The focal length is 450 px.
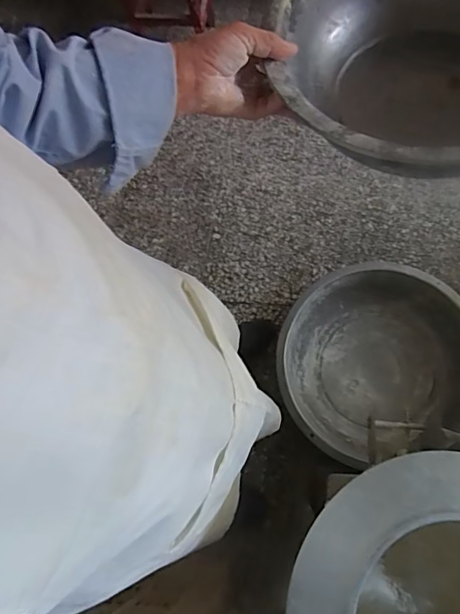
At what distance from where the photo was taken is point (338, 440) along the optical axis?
1139mm

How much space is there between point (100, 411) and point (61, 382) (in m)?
0.030

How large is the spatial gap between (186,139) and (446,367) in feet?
3.803

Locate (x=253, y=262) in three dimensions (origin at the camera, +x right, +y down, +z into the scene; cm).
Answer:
(8.9, -14.9, 145.3)

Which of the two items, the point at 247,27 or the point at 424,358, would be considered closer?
the point at 247,27

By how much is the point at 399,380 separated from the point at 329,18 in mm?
957

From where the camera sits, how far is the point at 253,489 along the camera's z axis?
125.8 cm

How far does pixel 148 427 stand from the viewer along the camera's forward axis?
0.996ft

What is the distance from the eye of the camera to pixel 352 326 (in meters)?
1.308

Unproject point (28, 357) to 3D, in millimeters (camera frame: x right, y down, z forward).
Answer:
(-87, 21, 219)

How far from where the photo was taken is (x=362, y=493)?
20.40 inches

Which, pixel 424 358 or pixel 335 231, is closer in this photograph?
pixel 424 358

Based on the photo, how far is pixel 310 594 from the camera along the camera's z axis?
494 mm

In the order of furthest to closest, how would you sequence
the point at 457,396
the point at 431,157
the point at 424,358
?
the point at 424,358, the point at 457,396, the point at 431,157

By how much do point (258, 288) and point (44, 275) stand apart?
1210 mm

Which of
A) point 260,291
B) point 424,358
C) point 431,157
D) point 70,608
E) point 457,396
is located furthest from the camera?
point 260,291

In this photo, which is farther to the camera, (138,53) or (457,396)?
(457,396)

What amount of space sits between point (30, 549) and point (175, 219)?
1385 millimetres

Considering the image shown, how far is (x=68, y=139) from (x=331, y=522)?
472 millimetres

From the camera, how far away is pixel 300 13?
479mm

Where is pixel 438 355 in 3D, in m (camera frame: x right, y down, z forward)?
(0.591, 0.132, 1.202)

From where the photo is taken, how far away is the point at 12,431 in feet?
0.698

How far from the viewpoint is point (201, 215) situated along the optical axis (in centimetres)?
153.4
